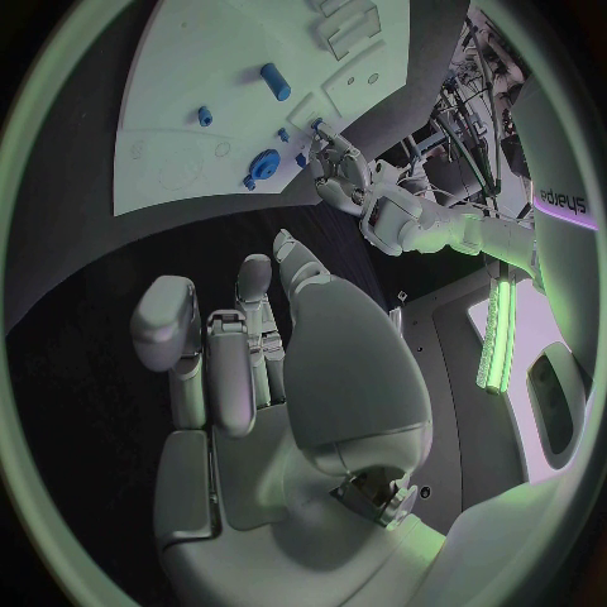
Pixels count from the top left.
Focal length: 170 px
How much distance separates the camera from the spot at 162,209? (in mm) Its depth is about 193mm.
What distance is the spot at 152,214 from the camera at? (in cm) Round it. That's 18cm.
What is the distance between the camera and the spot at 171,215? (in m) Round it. It's about 0.22m away.
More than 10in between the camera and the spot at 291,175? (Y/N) Y
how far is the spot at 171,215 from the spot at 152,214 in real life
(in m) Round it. approx 0.04m
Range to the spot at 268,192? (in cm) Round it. Depth: 40cm.
